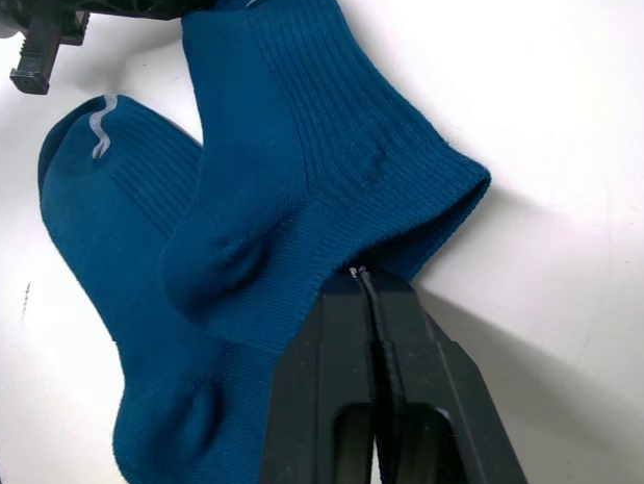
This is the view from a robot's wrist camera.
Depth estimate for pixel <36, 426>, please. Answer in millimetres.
Somewhere near 155 mm.
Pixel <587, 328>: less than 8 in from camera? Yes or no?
Yes.
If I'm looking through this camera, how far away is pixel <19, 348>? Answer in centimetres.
Maybe 17.6 cm.
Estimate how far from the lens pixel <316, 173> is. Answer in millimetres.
About 119 mm.
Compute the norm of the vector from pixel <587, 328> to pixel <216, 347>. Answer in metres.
Just about 0.096 m.
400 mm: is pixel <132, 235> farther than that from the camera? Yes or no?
No.
